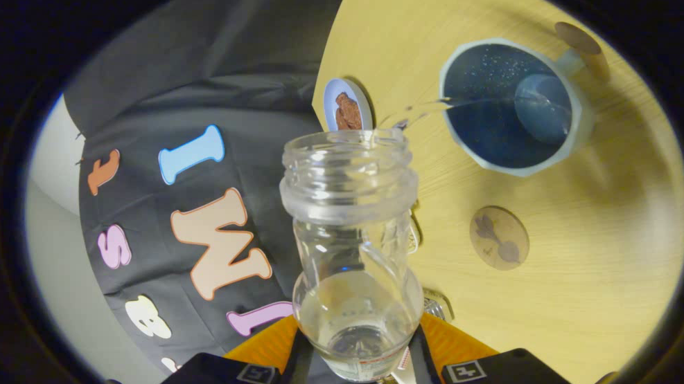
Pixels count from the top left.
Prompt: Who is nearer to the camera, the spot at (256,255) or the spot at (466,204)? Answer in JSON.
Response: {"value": "spot at (466,204)"}

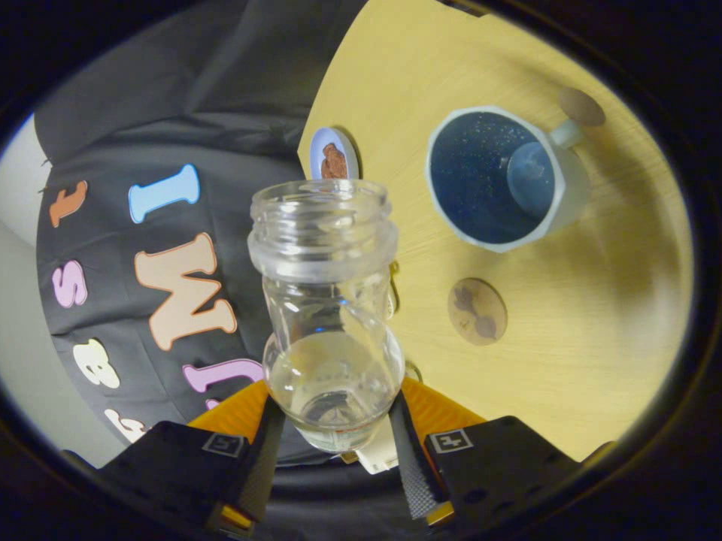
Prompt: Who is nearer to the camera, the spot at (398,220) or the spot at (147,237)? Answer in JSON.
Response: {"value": "spot at (398,220)"}

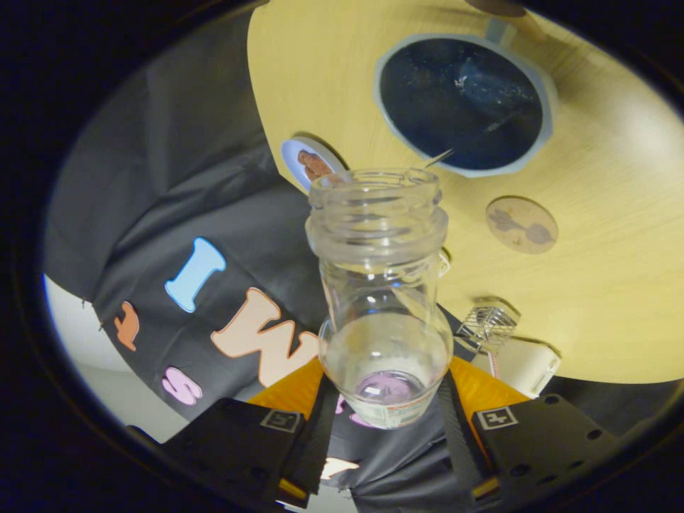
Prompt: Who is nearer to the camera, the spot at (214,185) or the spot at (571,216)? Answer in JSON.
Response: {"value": "spot at (571,216)"}

